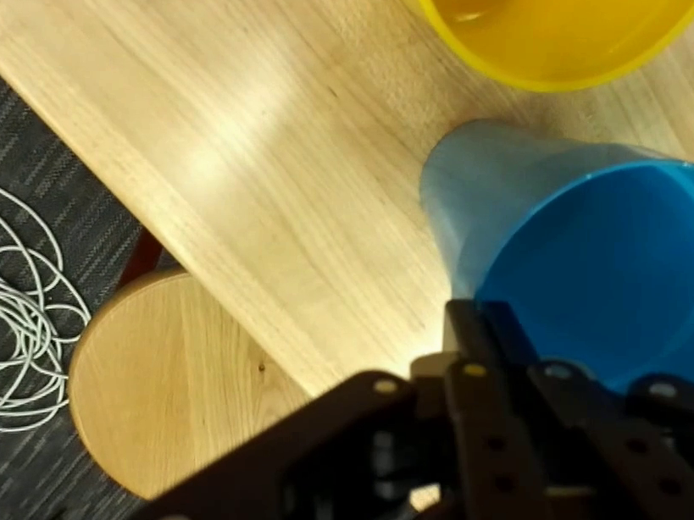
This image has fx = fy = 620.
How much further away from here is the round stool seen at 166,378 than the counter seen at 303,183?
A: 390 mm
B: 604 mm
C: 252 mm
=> A
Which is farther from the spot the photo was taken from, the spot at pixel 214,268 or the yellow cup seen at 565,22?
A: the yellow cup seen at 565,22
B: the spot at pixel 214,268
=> B
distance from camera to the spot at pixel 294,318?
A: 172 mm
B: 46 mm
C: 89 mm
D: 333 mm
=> D
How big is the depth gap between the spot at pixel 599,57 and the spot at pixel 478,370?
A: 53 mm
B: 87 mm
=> A
